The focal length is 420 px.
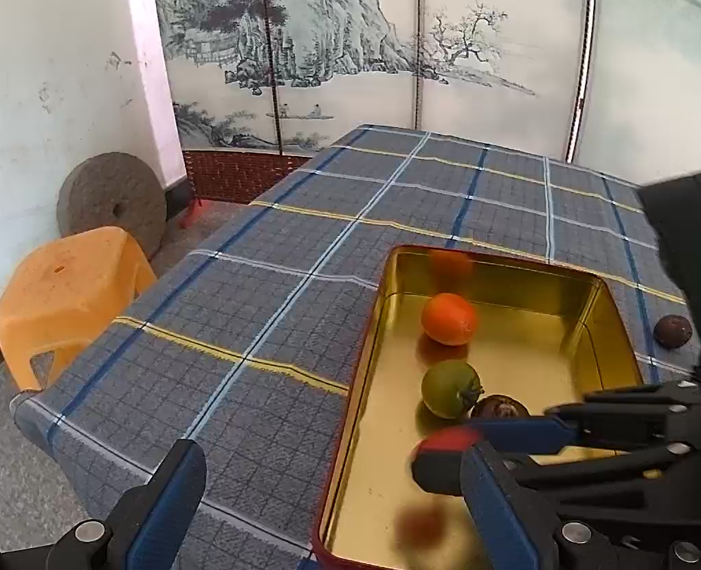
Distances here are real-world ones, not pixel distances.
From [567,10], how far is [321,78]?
2.582ft

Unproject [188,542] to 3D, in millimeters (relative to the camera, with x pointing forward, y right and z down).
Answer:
(187, -88, 139)

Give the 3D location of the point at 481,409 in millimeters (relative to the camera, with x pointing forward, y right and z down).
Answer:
(233, 78, 71)

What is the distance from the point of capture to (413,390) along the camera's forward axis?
10.76 inches

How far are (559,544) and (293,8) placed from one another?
1.429 m

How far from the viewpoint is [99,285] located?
648 millimetres

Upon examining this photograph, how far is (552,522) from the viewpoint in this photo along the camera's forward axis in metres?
0.069

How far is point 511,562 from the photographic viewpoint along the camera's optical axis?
0.067 m

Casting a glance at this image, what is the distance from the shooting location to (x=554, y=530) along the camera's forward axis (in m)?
0.067

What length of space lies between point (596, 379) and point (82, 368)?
0.401 meters

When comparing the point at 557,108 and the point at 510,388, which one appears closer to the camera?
the point at 510,388

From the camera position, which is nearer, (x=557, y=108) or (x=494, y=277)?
(x=494, y=277)

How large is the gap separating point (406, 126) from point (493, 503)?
4.263 feet

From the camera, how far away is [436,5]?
0.971 metres

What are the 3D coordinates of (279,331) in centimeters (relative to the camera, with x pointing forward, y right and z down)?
(31.9, -5.4, 3.5)

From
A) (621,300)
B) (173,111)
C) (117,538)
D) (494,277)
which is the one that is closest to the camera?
(117,538)

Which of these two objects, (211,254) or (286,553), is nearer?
(286,553)

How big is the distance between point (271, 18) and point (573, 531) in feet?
4.821

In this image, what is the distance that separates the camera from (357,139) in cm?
67.6

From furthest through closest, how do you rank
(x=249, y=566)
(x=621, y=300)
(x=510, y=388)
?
(x=621, y=300)
(x=510, y=388)
(x=249, y=566)

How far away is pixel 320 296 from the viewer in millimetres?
351

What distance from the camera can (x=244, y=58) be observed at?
4.236 ft

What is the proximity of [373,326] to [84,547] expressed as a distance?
21.0 centimetres
